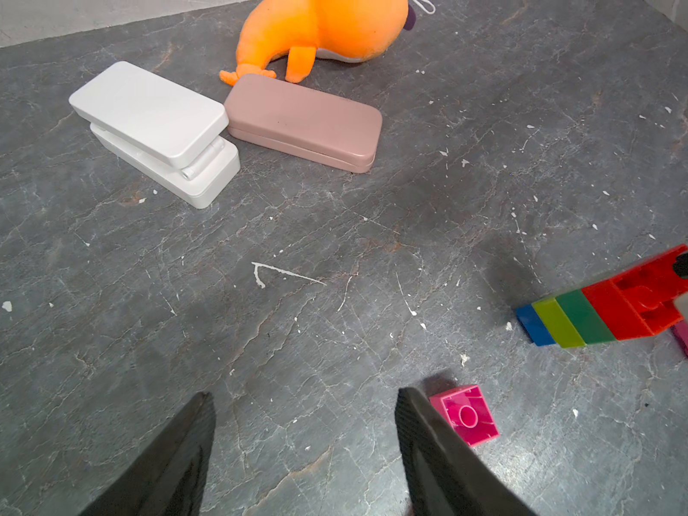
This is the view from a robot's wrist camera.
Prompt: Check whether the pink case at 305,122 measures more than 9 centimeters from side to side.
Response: no

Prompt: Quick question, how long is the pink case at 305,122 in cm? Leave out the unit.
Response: 15.8

